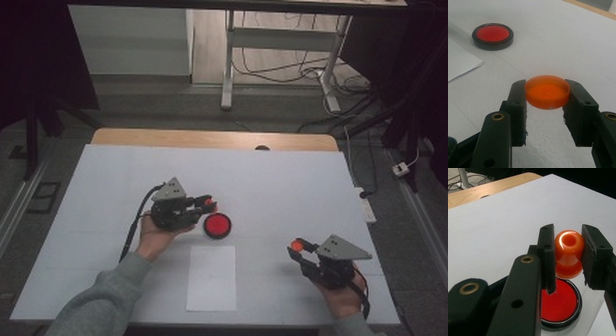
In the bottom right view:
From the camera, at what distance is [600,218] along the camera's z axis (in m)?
0.333

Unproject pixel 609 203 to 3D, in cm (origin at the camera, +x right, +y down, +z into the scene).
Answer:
(21.3, -13.5, 39.2)

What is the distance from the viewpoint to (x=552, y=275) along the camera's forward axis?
78mm

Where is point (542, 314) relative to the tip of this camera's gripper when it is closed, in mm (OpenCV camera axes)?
(-11, 73, 60)

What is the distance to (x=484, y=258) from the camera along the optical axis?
23.5cm

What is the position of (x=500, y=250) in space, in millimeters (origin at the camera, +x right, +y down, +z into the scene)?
(-48, -3, 248)

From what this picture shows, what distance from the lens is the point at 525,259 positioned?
76mm

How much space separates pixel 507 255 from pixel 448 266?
3.00 inches

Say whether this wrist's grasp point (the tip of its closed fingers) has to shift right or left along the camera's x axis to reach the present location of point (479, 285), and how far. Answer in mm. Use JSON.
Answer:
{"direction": "left", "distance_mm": 42}

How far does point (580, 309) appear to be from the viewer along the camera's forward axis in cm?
16.9

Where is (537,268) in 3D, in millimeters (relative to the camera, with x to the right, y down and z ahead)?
(3, 7, 68)

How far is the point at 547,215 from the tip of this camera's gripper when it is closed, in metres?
0.233

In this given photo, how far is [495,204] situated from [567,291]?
253mm

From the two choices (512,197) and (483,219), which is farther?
(512,197)

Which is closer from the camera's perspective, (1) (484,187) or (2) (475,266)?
(2) (475,266)

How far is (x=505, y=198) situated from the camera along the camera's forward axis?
36.7 cm

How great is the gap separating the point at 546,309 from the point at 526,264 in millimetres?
116

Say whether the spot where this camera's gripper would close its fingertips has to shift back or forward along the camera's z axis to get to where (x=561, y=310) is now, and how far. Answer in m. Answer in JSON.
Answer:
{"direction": "forward", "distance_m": 0.063}

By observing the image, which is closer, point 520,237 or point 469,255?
point 469,255

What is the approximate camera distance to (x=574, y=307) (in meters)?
0.170

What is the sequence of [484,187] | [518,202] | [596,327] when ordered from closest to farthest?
[596,327] → [518,202] → [484,187]

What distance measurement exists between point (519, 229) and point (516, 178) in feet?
0.984

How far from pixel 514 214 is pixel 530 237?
7.6 cm

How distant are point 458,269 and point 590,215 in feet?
0.939

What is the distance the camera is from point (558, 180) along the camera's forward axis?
47.4 cm

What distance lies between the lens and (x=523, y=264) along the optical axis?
0.070m

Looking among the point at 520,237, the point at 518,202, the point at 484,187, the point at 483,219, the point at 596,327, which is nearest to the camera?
the point at 596,327
